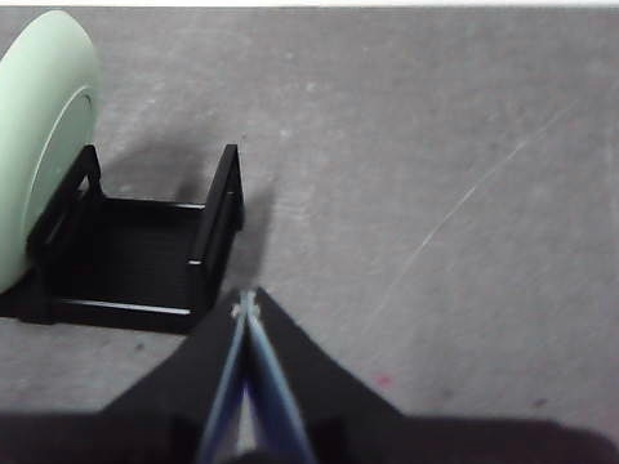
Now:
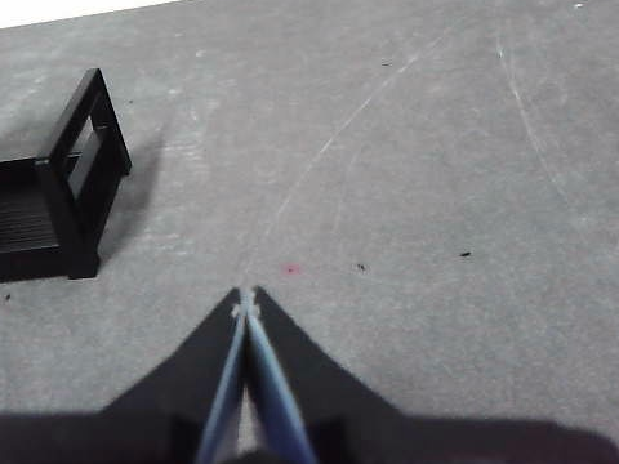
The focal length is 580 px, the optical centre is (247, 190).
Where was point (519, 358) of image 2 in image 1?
out of view
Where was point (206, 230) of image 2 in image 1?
[312, 314]
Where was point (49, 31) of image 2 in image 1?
[164, 21]
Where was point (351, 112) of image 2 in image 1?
[454, 203]
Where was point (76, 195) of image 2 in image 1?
[210, 277]
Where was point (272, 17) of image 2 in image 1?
[384, 52]
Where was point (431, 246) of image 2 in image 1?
[513, 385]
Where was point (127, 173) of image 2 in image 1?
[240, 228]
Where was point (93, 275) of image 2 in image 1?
hidden
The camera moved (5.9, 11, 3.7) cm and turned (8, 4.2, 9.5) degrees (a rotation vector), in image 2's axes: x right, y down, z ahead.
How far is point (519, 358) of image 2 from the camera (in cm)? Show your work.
Match in image 1: out of view, so can't triangulate
Depth by eye ≈ 24.6 cm
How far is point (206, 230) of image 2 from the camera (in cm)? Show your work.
Match in image 1: (312, 314)
Lens distortion: small
With the camera's turn undone = (312, 314) rotated by (-8, -4.2, -9.5) degrees = (298, 391)
Disparity in y = 391 − 230 = 161 px
Pixels from centre = 391 − 190 = 201 px
Depth = (focal length × move down − pixels from centre × move ahead) / disparity = (580 × 11 − 201 × 3.7) / 161 = (6380 − 743.7) / 161 = 5636.3 / 161 = 35.0 cm
